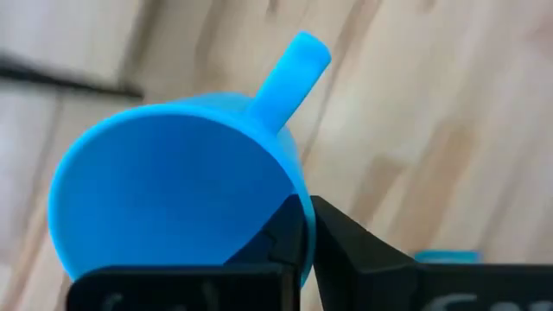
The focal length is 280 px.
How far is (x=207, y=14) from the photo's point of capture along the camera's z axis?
0.24 metres

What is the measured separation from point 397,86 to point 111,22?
0.771ft

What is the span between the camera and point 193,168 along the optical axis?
13.9 centimetres

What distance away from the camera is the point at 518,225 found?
0.906 feet

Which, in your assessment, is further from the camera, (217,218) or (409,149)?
(409,149)

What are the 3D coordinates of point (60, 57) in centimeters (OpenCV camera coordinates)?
(-15.2, -7.1, 19.3)

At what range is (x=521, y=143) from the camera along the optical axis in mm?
267

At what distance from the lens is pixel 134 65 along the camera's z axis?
0.24 m

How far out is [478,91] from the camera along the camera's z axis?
259 millimetres

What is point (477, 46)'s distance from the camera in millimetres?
254

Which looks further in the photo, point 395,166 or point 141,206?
point 395,166

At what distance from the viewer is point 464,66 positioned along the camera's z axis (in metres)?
0.26

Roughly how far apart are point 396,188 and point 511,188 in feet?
0.38

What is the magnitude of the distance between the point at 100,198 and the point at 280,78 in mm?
83

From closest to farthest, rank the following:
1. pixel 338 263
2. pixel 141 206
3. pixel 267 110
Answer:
pixel 338 263
pixel 267 110
pixel 141 206

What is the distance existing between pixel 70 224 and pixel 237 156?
72mm

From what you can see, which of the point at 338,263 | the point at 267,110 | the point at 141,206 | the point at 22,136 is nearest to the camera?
the point at 338,263

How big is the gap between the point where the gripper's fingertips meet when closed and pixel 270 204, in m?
0.03

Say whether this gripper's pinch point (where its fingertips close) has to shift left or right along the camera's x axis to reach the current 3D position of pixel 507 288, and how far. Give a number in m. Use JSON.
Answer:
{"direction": "right", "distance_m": 0.019}

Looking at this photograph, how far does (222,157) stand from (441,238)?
0.24m

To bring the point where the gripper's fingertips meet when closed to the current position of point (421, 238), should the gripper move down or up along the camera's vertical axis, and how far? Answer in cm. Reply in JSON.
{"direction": "down", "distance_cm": 5.8}

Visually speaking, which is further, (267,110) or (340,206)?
(340,206)

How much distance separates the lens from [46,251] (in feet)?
0.82

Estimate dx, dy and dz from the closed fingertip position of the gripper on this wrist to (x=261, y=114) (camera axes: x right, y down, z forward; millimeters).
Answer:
(-16, -35, -10)

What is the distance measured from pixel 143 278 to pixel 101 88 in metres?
0.26

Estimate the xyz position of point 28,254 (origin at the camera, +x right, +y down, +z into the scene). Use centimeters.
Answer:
(-22.5, 8.6, 25.0)

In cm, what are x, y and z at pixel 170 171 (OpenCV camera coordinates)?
(-5.2, 0.6, 13.3)
